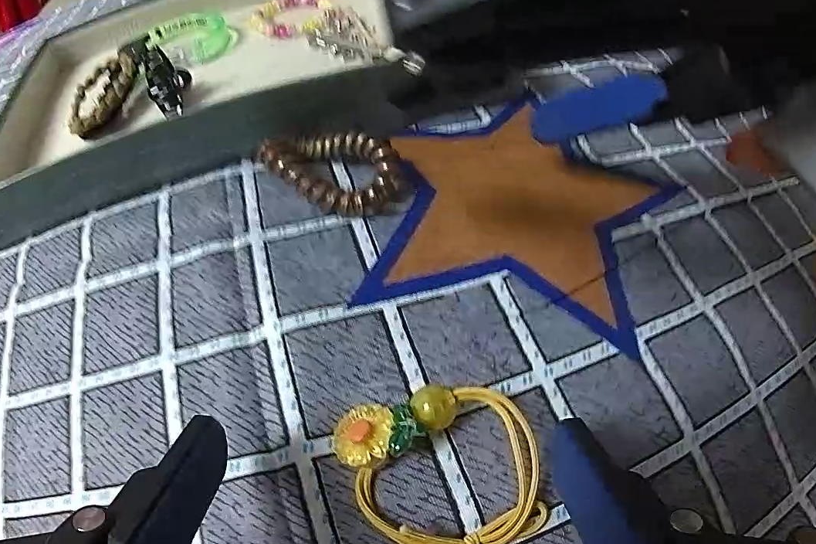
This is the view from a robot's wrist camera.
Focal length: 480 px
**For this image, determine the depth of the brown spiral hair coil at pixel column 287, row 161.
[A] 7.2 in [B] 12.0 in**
A

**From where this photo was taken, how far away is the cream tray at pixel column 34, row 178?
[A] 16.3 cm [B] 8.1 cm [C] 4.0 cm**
A

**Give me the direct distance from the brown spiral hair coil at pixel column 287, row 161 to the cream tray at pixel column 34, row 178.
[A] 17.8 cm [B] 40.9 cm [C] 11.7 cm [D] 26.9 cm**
C

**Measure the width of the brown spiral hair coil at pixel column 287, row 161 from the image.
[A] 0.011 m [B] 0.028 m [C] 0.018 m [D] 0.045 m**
D

